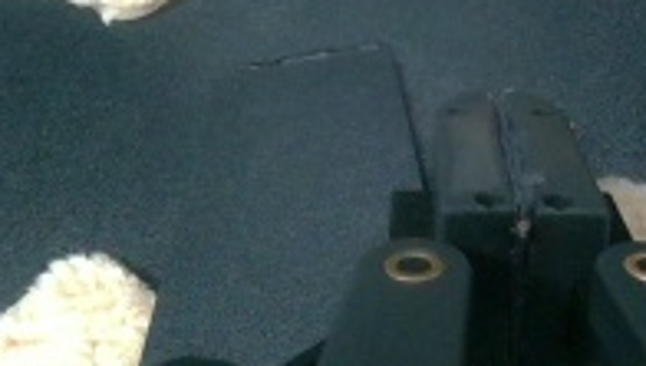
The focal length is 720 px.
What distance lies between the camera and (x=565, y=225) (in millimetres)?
76

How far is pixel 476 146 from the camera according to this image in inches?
3.56

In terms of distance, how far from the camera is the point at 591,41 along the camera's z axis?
15.1cm

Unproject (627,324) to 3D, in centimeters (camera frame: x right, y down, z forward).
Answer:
(2.8, 1.3, 6.3)

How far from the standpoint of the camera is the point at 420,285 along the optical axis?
71 millimetres

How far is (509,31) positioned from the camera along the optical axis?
15.7cm

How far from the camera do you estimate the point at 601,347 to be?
0.240 feet

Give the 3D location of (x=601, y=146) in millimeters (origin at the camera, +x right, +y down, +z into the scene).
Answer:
(54, -7, 132)

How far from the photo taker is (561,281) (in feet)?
0.258

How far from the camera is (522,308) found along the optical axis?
0.266ft

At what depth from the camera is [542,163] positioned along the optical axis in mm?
85

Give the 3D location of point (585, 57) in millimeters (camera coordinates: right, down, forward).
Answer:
(57, -27, 148)
